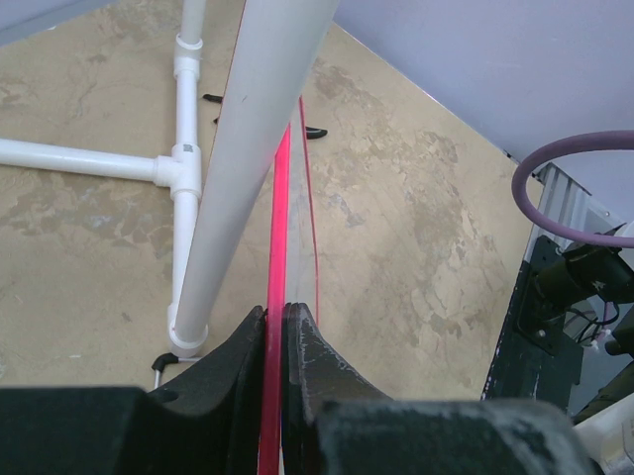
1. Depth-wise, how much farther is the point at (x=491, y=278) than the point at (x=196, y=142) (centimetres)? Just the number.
12
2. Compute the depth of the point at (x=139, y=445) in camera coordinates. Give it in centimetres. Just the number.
3
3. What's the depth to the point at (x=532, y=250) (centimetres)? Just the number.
67
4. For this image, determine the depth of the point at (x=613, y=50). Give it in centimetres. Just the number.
65
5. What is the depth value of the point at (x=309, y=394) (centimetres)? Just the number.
7
